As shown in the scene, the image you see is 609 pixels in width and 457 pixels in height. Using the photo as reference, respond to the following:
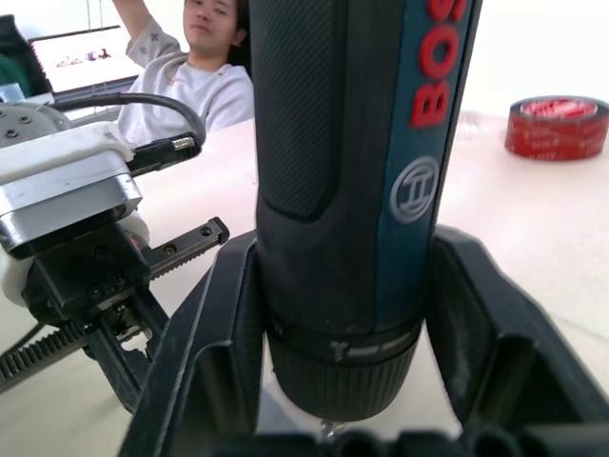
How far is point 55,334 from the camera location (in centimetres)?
14.4

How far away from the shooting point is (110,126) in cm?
12.3

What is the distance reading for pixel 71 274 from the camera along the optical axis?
0.132 m

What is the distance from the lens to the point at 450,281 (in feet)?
0.232

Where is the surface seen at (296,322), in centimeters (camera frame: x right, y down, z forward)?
(-0.2, 2.0, 7.5)

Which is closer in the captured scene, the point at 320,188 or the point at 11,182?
the point at 320,188

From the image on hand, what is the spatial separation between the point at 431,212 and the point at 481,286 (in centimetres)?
1.5

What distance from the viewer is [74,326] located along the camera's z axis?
0.141 metres

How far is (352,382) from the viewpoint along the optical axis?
3.10 inches

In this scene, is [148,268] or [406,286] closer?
[406,286]

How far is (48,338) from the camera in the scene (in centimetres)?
14.4

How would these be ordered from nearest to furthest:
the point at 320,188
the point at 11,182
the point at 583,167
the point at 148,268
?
1. the point at 320,188
2. the point at 11,182
3. the point at 148,268
4. the point at 583,167

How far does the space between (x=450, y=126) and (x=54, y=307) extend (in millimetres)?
145

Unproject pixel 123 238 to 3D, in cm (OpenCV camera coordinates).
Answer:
(-7.3, 0.5, 14.7)

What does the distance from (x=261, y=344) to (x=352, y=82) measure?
2.19 inches

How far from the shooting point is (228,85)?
997 mm

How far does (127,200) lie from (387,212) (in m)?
0.092

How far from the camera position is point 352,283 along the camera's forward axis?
0.067 meters

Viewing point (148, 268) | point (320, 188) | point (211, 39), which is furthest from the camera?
point (211, 39)

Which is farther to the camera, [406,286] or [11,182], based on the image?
[11,182]

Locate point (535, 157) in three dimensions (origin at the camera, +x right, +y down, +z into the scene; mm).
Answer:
(267, -78, 428)

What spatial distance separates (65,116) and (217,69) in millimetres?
922
